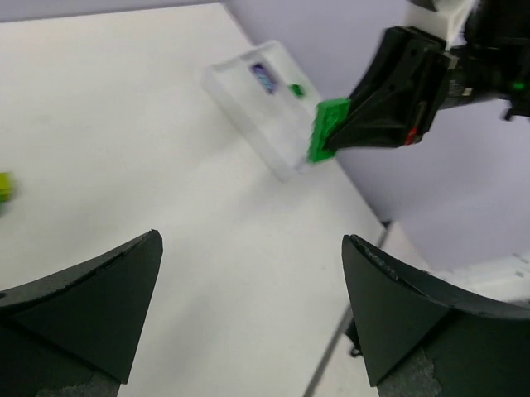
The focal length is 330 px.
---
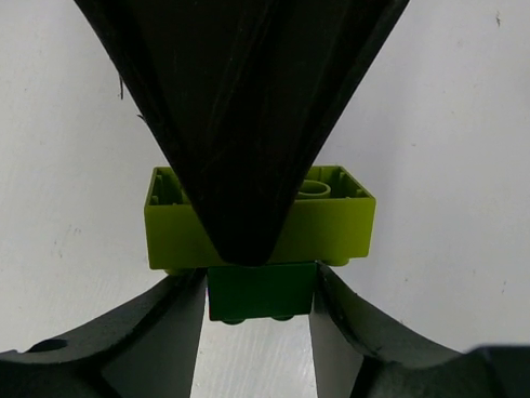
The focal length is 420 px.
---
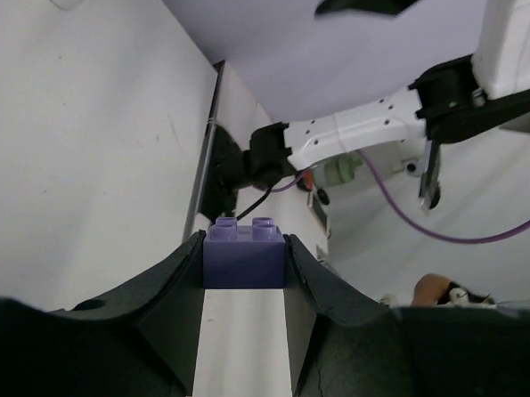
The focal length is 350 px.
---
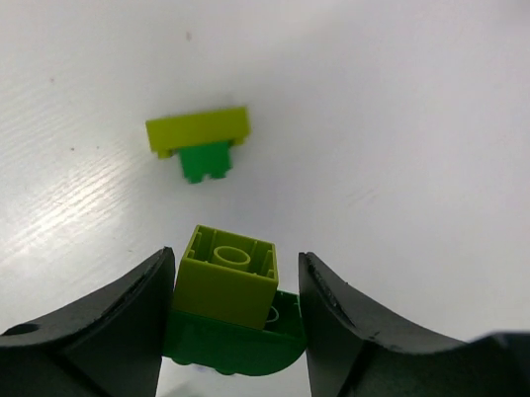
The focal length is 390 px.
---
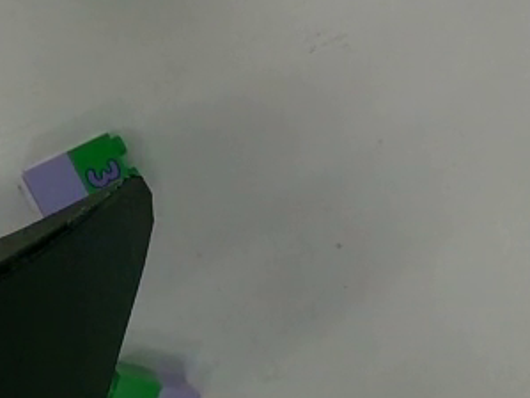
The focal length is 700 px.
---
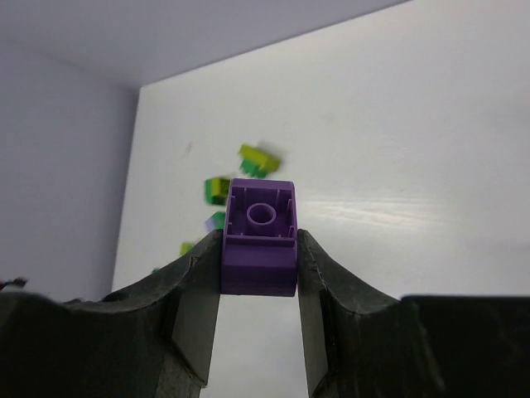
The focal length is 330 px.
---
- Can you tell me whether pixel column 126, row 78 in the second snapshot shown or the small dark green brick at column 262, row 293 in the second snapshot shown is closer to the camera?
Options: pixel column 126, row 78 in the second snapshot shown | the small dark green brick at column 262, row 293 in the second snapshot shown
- pixel column 126, row 78 in the second snapshot shown
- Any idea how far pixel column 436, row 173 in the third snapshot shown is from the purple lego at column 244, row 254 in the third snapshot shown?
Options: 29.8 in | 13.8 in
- 29.8 in
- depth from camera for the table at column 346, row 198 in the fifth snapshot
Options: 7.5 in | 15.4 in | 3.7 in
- 15.4 in
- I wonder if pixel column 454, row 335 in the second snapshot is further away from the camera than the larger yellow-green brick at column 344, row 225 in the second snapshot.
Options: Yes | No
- Yes
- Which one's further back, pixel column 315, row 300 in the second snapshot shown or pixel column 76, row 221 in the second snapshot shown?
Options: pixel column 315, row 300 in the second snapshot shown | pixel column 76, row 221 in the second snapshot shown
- pixel column 76, row 221 in the second snapshot shown
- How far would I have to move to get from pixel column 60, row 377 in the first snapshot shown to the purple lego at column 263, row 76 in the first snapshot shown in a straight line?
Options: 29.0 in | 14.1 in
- 29.0 in
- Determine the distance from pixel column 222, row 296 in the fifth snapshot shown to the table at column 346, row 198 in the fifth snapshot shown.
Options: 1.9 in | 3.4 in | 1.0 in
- 3.4 in
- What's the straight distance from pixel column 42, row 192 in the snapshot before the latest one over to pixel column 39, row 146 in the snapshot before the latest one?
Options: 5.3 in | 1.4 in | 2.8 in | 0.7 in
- 1.4 in
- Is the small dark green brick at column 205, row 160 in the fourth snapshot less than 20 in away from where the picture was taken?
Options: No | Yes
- Yes
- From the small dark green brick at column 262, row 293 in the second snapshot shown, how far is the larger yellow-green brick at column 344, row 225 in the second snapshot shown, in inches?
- 1.3 in
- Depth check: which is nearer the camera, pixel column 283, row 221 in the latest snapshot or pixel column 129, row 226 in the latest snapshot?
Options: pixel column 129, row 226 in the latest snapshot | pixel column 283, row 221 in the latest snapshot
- pixel column 283, row 221 in the latest snapshot
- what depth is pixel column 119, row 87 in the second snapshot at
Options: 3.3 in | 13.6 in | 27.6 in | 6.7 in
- 13.6 in
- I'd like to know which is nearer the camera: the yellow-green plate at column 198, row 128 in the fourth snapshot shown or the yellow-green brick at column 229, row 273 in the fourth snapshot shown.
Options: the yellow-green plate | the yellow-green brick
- the yellow-green brick
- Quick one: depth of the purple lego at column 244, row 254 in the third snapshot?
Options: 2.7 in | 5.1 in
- 5.1 in
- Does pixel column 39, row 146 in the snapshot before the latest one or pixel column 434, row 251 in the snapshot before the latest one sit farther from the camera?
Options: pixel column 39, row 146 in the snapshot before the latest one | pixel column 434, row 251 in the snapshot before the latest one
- pixel column 434, row 251 in the snapshot before the latest one
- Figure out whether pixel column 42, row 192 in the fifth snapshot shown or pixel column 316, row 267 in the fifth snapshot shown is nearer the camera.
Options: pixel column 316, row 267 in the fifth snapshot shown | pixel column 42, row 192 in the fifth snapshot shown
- pixel column 42, row 192 in the fifth snapshot shown
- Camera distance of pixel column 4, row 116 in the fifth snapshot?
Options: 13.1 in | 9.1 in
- 13.1 in
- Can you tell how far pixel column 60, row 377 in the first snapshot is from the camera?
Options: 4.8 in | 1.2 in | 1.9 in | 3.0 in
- 3.0 in
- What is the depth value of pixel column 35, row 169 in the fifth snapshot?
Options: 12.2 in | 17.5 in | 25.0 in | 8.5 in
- 12.2 in
